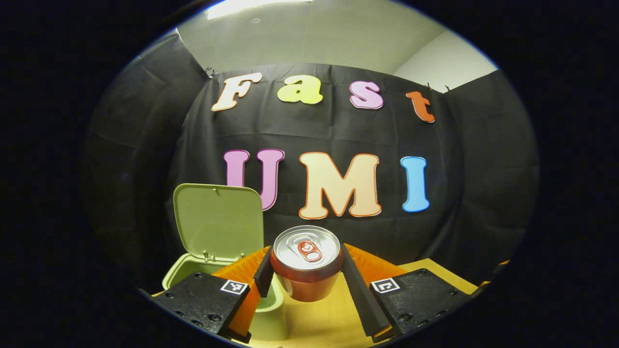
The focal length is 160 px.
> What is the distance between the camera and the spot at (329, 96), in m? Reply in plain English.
Along the camera's viewing axis, the spot at (329, 96) is 0.657 metres out.
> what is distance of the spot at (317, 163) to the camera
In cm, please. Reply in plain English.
The distance between the lens and the spot at (317, 163) is 60.8 centimetres.
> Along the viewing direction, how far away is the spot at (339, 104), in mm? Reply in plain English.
Measured from the camera, the spot at (339, 104) is 658 millimetres away.
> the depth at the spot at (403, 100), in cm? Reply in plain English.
The depth of the spot at (403, 100) is 64.8 centimetres.
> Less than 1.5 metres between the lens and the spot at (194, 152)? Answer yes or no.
yes
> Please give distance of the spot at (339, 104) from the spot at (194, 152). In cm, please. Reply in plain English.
Between the spot at (339, 104) and the spot at (194, 152), the distance is 78.7 centimetres.
